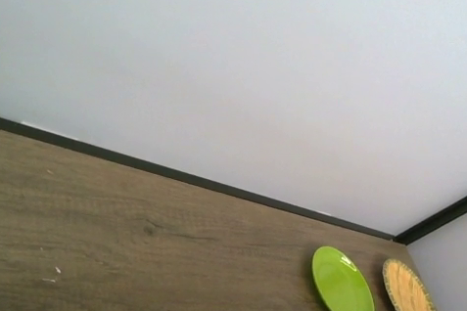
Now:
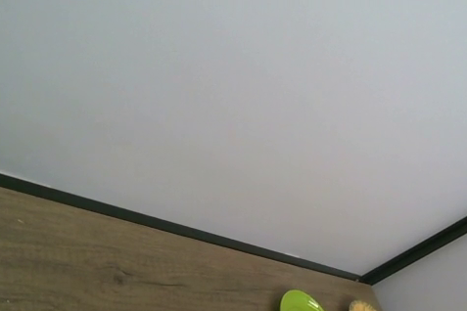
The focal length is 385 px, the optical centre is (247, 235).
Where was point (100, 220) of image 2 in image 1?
[128, 172]
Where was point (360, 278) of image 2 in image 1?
[394, 237]
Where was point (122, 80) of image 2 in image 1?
[145, 19]
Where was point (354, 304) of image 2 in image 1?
[389, 263]
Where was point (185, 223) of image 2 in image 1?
[214, 178]
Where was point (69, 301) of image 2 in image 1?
[100, 251]
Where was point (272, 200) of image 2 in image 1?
[303, 153]
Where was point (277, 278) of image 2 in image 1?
[309, 234]
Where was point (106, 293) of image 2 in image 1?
[137, 244]
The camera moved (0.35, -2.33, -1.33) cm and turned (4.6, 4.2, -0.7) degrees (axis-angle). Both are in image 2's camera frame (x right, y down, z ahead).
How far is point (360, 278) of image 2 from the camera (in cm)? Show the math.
Match in image 1: (394, 237)
Lens distortion: small
Corrected for the turn = (394, 237) rotated by (-4.6, -4.2, 0.7) degrees = (363, 269)
Disparity in y = 269 - 278 = -9 px, too small to triangulate
Depth by eye ~ 105.3 cm
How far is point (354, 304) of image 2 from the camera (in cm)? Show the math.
Match in image 1: (389, 263)
Lens distortion: small
Corrected for the turn = (389, 263) rotated by (-4.6, -4.2, 0.7) degrees = (358, 295)
Disparity in y = 295 - 304 = -9 px, too small to triangulate
Depth by eye ~ 81.5 cm
